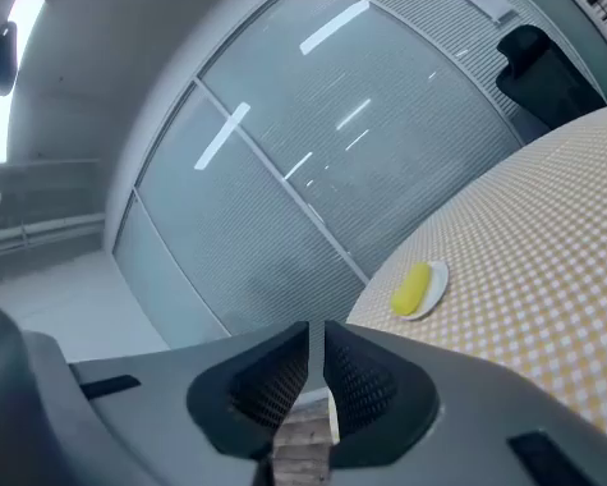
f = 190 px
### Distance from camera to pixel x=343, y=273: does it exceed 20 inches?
yep

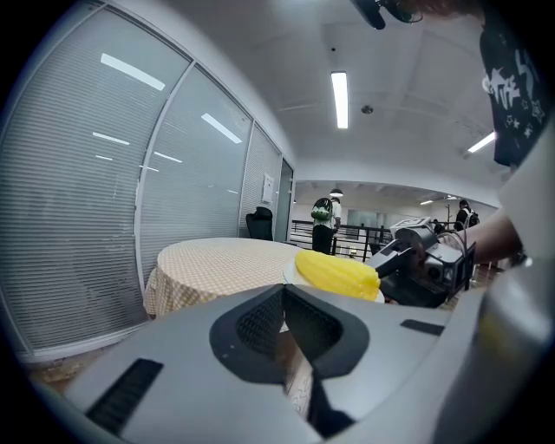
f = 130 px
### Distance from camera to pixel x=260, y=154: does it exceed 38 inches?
yep

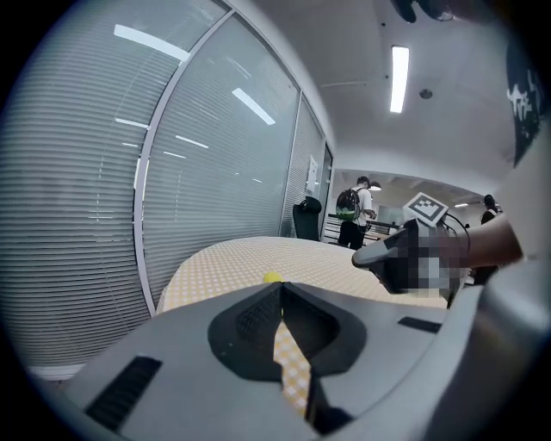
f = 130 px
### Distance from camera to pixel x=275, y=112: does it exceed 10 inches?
yep

